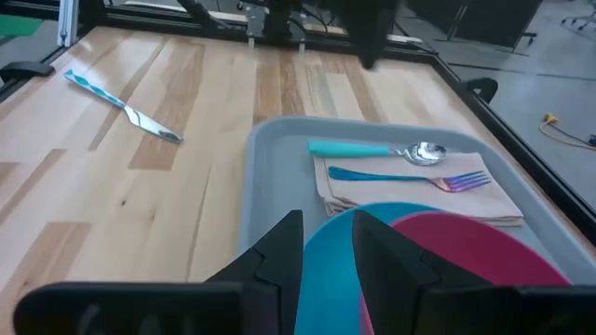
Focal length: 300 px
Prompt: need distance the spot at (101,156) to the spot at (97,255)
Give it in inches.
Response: around 5.1 in

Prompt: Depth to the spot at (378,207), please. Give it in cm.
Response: around 30.3 cm

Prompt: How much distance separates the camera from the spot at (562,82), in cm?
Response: around 339.6 cm

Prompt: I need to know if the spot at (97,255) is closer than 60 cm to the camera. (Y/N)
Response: Y

